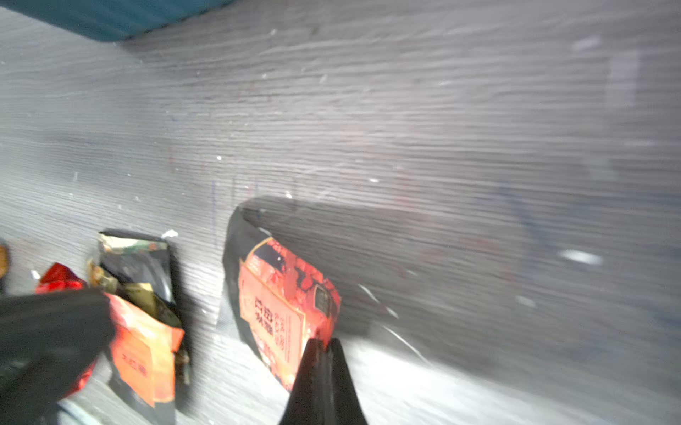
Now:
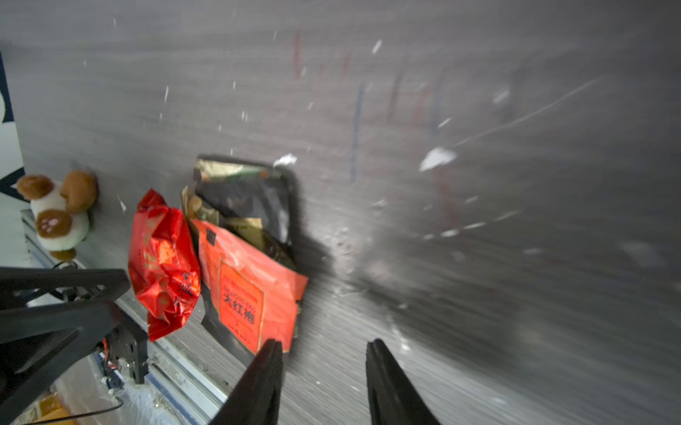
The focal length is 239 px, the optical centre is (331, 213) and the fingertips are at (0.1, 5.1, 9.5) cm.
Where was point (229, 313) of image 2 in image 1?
[127, 370]
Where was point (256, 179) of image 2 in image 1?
[145, 251]
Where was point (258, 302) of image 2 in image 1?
[147, 357]
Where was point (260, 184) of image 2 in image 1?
[147, 256]
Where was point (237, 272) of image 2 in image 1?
[129, 331]
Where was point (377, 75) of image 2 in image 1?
[222, 175]
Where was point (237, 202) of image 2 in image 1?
[132, 270]
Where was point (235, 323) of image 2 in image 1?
[133, 378]
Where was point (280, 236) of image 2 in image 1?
[166, 296]
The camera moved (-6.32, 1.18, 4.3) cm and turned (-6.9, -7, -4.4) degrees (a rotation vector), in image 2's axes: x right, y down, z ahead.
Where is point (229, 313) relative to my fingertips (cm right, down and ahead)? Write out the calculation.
Match in image 1: (127, 370)
Lens distortion: small
With the camera's turn undone = (127, 370) rotated by (6.9, 7, 4.4) degrees = (175, 308)
Parallax in x = 175 - 229 = -54 px
Pixels from centre = 175 - 331 = -156 px
Depth = (focal length × move right - pixels from centre × move ahead) / parallax = (239 × (-6.32) - (-156) × 4.3) / (-54) = (-1510.48 - (-670.8)) / (-54) = -839.68 / (-54) = 15.5 cm
Right of the camera ≈ -6.6 cm
Down from the camera ≈ 6.0 cm
From the fingertips = (right, down, depth) - fingertips = (-6.6, 6.0, 15.5) - (0.1, 5.1, 9.5) = (-6.7, 0.9, 6.0) cm
Between the fingers? no
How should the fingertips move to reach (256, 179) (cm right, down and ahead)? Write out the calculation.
Match in image 1: (145, 251)
Lens distortion: small
With the camera's turn undone = (145, 251) rotated by (6.9, 7, 4.4) degrees = (188, 208)
Parallax in x = 188 - 256 = -68 px
Pixels from centre = 188 - 331 = -143 px
Depth = (focal length × move right - pixels from centre × move ahead) / parallax = (239 × (-6.32) - (-143) × 4.3) / (-68) = (-1510.48 - (-614.9)) / (-68) = -895.58 / (-68) = 13.2 cm
Right of the camera = (x - centre x) × depth / focal length = (256 - 331) × 13.2 / 239 = -4.1 cm
Down from the camera = (y - centre y) × depth / focal length = (179 - 213) × 13.2 / 239 = -1.9 cm
From the fingertips = (right, down, depth) - fingertips = (-4.1, -1.9, 13.2) - (0.1, 5.1, 9.5) = (-4.2, -7.0, 3.7) cm
Between the fingers? no
